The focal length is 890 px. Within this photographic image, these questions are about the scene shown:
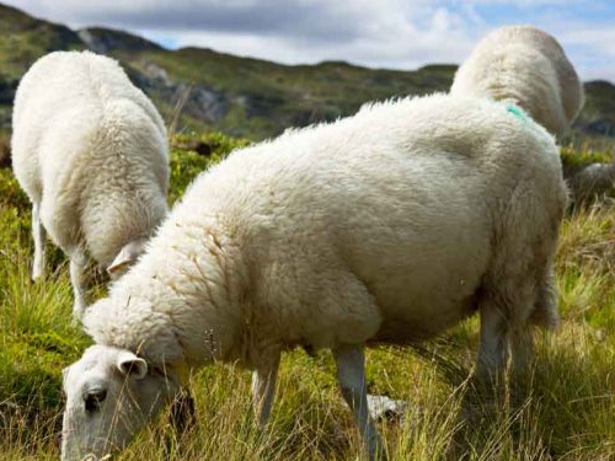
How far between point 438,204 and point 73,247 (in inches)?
131

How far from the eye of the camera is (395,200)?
15.6 ft

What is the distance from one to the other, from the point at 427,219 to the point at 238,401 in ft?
4.55

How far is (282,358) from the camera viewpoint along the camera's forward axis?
224 inches

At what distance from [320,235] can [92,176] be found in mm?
2883

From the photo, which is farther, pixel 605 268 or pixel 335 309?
pixel 605 268

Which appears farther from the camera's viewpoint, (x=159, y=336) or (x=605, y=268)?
(x=605, y=268)

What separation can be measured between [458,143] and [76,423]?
2.58 metres

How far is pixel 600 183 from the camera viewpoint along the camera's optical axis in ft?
33.5

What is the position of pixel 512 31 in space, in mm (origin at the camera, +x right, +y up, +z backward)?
(2746, 2671, -11931)

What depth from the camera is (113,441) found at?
13.8 ft

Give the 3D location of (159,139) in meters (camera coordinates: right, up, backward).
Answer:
(-1.24, 0.76, -7.49)

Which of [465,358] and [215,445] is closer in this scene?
[215,445]

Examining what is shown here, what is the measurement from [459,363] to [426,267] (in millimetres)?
815

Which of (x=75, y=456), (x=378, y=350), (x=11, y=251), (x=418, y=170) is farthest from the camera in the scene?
(x=11, y=251)

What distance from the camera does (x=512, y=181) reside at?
5.13 metres

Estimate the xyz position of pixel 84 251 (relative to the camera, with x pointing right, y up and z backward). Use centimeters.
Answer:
(-170, -16, -683)

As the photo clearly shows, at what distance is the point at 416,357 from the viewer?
18.3 ft

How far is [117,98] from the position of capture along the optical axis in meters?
7.66

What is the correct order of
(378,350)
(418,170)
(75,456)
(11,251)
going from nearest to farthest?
(75,456)
(418,170)
(378,350)
(11,251)

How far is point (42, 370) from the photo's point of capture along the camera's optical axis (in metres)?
5.36

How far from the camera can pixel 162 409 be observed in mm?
4544

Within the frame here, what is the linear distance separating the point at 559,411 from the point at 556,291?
118 cm
